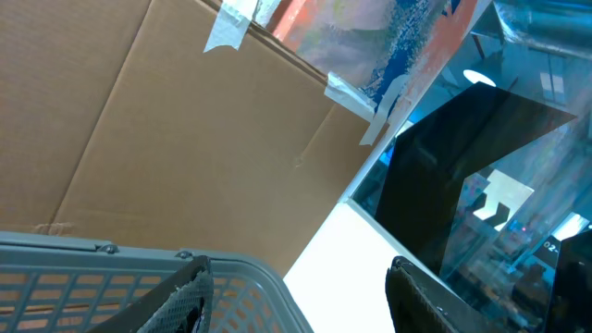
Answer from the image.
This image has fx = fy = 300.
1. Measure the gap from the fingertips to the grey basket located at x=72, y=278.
around 384 millimeters
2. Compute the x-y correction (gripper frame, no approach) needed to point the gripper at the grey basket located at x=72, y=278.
267 millimeters left, 202 millimeters down
